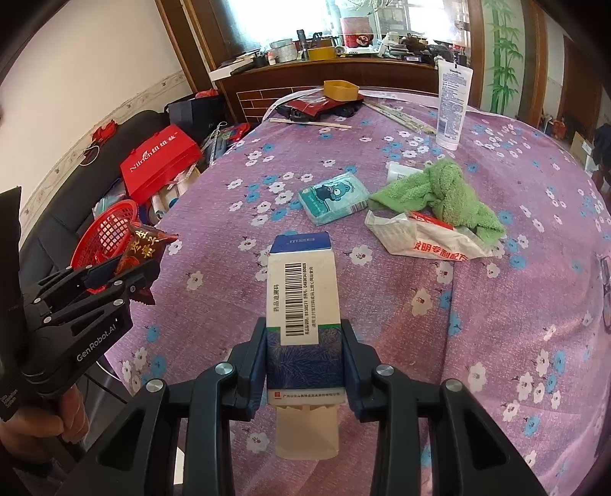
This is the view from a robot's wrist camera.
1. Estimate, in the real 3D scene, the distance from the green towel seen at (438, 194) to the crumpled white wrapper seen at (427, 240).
6.0 centimetres
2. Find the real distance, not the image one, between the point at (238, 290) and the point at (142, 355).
14.0 centimetres
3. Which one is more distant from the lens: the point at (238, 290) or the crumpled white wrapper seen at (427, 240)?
the point at (238, 290)
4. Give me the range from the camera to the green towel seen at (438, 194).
20.7 centimetres
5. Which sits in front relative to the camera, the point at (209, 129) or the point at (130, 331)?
the point at (130, 331)
